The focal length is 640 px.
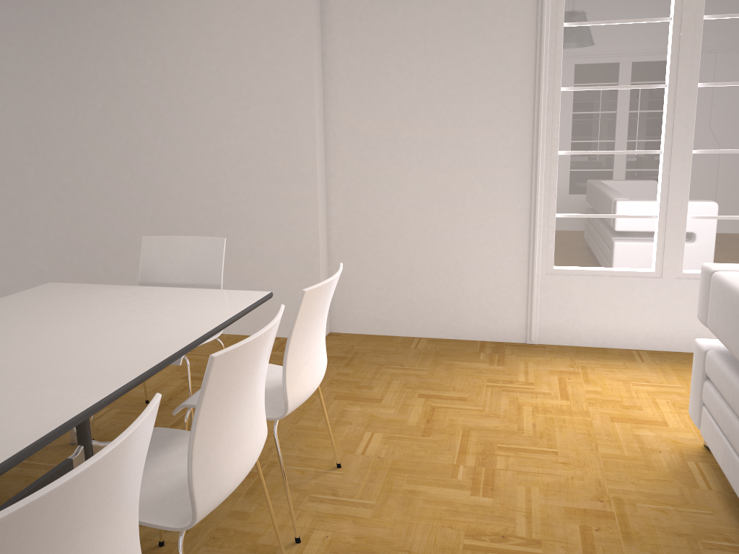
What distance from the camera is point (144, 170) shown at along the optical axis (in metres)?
4.64

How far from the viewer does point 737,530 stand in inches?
91.6

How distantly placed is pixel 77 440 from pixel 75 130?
2.86 m

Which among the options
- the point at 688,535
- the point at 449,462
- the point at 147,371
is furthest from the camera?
the point at 449,462

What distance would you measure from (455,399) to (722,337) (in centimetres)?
143

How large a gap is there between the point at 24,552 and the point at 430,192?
3671mm

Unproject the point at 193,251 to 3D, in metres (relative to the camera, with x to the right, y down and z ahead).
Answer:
(-0.92, -0.06, 3.33)

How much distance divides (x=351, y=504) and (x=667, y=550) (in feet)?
3.77

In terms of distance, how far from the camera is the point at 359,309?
467 cm

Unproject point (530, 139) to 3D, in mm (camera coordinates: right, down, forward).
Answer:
(1046, -808, 4166)

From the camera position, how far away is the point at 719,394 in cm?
260

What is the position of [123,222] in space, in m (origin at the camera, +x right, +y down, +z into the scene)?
(-1.84, -0.31, 4.77)

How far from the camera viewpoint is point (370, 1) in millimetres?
4226

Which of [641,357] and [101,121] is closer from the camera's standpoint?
[641,357]

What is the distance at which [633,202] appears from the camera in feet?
13.6

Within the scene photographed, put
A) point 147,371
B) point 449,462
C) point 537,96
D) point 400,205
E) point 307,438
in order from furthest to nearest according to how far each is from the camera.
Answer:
1. point 400,205
2. point 537,96
3. point 307,438
4. point 449,462
5. point 147,371

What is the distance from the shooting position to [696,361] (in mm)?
2863

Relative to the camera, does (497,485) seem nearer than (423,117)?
Yes

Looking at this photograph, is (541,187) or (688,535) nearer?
(688,535)

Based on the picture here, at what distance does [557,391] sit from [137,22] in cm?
368

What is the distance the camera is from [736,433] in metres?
2.34

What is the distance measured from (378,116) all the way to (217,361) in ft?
10.2

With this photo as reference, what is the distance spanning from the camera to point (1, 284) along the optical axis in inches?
202
